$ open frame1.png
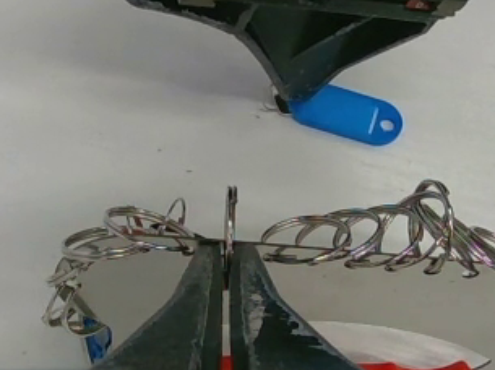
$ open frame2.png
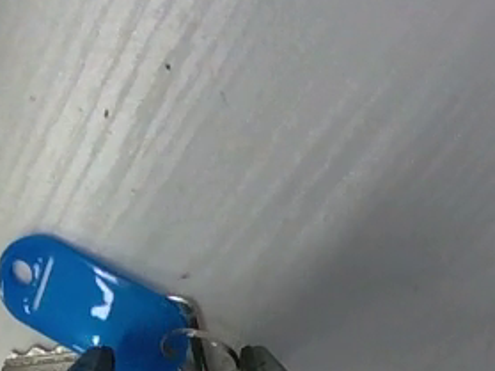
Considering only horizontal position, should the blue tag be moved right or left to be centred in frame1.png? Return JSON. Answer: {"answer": "left"}
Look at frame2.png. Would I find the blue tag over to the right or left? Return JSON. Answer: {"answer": "left"}
